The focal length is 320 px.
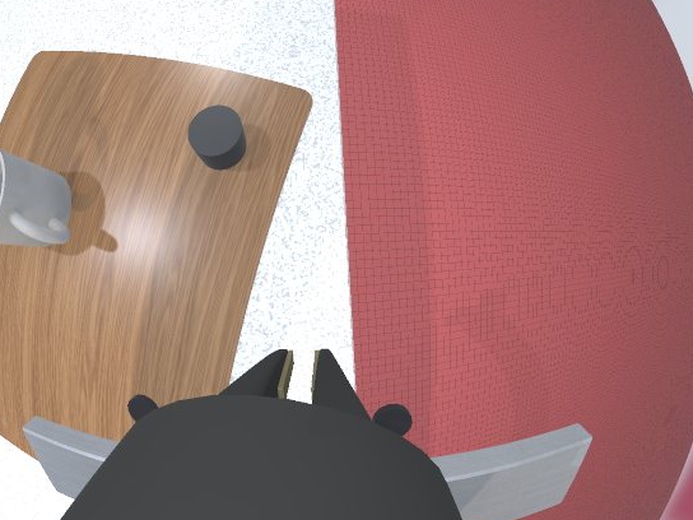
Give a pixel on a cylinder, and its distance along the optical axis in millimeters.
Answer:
(218, 137), 205 millimeters

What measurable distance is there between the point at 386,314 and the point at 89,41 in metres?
0.92

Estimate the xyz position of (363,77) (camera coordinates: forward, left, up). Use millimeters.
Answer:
(931, -54, 596)

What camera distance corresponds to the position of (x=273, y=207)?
24.8 centimetres

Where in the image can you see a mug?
(18,196)

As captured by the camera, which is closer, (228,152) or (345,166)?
(228,152)

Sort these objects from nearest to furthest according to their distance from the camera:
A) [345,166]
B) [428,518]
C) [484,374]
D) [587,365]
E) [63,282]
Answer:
[428,518]
[63,282]
[345,166]
[484,374]
[587,365]

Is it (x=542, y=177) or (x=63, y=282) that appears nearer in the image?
(x=63, y=282)

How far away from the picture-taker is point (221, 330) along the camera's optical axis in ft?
0.78

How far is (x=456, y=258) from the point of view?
985mm

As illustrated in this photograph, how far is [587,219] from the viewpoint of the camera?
1.13m

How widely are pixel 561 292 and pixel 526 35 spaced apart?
120.1 centimetres

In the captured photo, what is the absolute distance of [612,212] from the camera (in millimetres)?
1173

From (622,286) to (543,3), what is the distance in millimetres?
1594

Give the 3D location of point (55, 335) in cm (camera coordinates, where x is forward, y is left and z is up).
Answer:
(20.5, 27.0, -6.8)

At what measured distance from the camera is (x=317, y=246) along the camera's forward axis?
0.26m

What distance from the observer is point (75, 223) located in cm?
21.2

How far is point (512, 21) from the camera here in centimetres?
108.0

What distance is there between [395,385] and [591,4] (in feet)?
9.00
